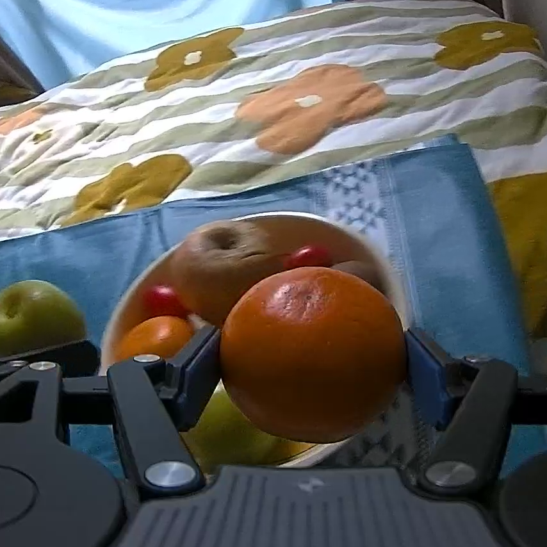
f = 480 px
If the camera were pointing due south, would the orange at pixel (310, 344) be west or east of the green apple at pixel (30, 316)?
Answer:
west
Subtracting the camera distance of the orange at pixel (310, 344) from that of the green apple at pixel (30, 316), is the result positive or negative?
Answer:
positive
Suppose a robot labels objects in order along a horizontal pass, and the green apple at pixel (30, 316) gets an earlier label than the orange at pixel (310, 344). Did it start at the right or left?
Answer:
left
